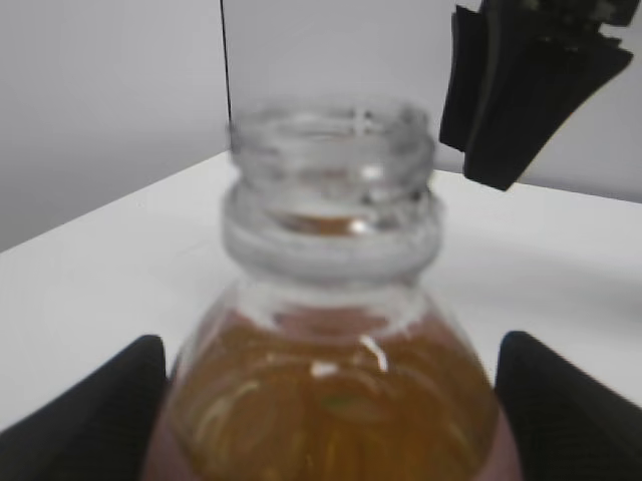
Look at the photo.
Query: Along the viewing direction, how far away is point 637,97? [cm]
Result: 54.2 cm
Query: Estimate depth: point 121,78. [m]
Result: 0.604 m
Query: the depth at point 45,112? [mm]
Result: 538 mm
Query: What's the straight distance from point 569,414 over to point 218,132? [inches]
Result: 28.3 in
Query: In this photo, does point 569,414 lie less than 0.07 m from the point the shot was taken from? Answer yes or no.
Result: no
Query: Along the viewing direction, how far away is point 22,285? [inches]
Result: 15.3 in
